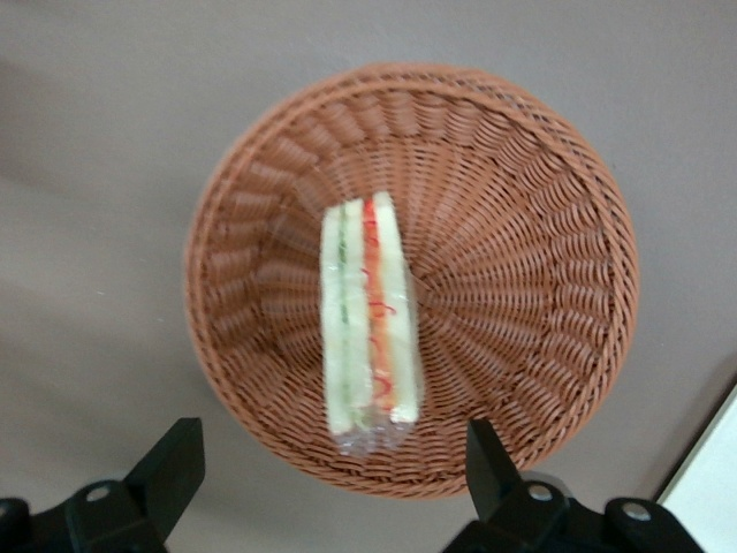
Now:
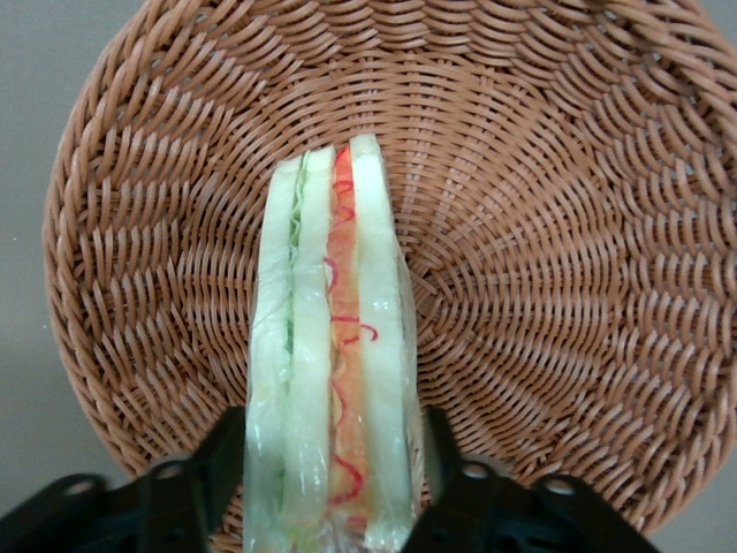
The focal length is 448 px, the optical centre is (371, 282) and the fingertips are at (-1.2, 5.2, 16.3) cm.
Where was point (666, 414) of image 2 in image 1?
[577, 362]
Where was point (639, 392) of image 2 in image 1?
[563, 350]
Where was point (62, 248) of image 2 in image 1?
[198, 266]
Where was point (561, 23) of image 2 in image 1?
[497, 127]
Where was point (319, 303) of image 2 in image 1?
[361, 295]
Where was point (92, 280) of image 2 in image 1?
[211, 286]
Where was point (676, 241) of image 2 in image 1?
[578, 252]
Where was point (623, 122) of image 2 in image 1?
[540, 180]
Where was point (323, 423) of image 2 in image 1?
[367, 358]
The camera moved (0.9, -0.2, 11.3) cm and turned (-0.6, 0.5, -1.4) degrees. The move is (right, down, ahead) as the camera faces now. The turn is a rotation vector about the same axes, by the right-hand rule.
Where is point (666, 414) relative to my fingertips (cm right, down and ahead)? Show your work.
Match in image 1: (577, 362)
Lens distortion: small
With the camera's turn undone = (577, 362) rotated by (0.6, -0.5, 1.4) degrees = (570, 362)
Parallax in x = 570 − 666 = -96 px
Pixels from centre = 570 − 371 = 199 px
Depth = (focal length × move right − pixels from centre × move ahead) ÷ parallax = (448 × 0.9 − 199 × 11.3) ÷ (-96) = (403.2 − 2248.7) ÷ (-96) = -1845.5 ÷ (-96) = 19.2 cm
Right of the camera = (x − centre x) × depth ÷ focal length = (666 − 371) × 19.2 ÷ 448 = 12.6 cm
Down from the camera = (y − centre y) × depth ÷ focal length = (414 − 282) × 19.2 ÷ 448 = 5.7 cm
From the fingertips = (right, down, depth) − fingertips = (12.6, 5.7, 19.2) − (-1.2, 5.2, 16.3) = (13.8, 0.5, 2.9) cm
Would the fingertips close on that exact spot? no
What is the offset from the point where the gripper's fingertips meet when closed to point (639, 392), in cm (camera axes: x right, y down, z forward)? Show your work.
Match in image 1: (563, 350)
Lens distortion: small
With the camera's turn undone = (563, 350) rotated by (0.6, -0.5, 1.4) degrees = (556, 350)
Parallax in x = 556 − 639 = -83 px
Pixels from centre = 556 − 371 = 185 px
Depth = (focal length × move right − pixels from centre × move ahead) ÷ parallax = (448 × 0.9 − 185 × 11.3) ÷ (-83) = (403.2 − 2090.5) ÷ (-83) = -1687.3 ÷ (-83) = 20.3 cm
Right of the camera = (x − centre x) × depth ÷ focal length = (639 − 371) × 20.3 ÷ 448 = 12.1 cm
Down from the camera = (y − centre y) × depth ÷ focal length = (392 − 282) × 20.3 ÷ 448 = 5.0 cm
From the fingertips = (right, down, depth) − fingertips = (12.1, 5.0, 20.3) − (-1.2, 5.2, 16.3) = (13.3, -0.2, 4.0) cm
Would the fingertips close on that exact spot? no
